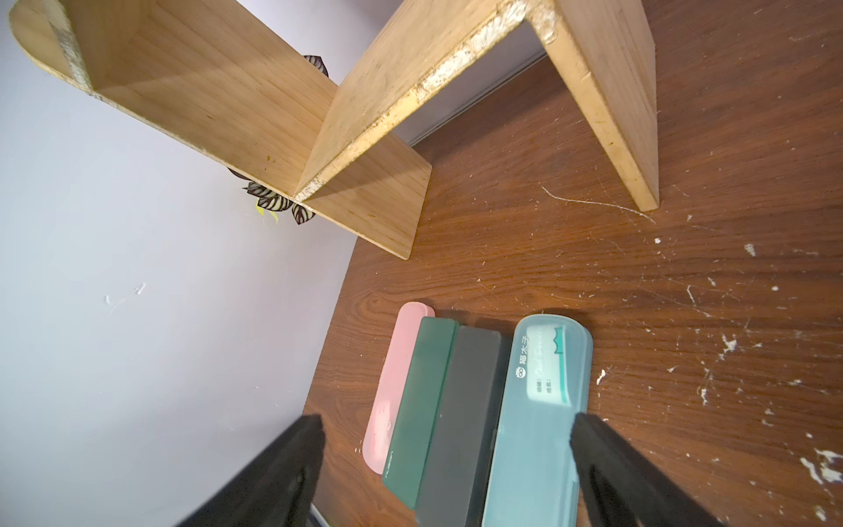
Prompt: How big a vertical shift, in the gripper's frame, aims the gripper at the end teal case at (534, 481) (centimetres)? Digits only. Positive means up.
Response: -17.8

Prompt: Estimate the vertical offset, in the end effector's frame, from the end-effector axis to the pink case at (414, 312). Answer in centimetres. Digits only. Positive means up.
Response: -17.6

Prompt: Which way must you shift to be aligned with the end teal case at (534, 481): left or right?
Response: right

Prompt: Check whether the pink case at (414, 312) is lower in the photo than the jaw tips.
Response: no

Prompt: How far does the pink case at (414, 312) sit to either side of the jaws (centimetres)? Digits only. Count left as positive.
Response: +4.1

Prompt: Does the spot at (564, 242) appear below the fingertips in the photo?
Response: no

